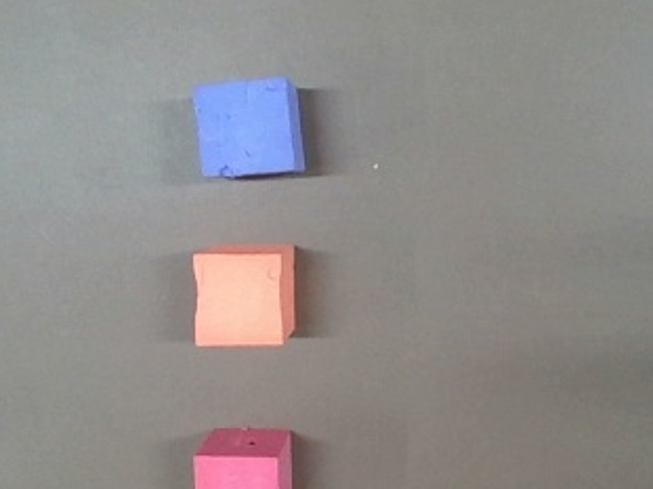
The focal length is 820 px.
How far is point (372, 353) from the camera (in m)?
0.60
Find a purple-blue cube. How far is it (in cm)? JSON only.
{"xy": [246, 129], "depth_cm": 52.2}
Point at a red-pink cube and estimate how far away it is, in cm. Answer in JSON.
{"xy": [242, 483], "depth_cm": 56.6}
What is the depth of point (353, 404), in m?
0.61
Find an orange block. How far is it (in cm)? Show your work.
Pixel: (242, 296)
Edges: (244, 246), (244, 347)
Apparent size = 347 - 246 = 101 px
Actual size ≈ 6.7 cm
Distance = focal length · actual size / apparent size = 820 · 6.7 / 101 = 54.4 cm
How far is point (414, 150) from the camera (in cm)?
57.4
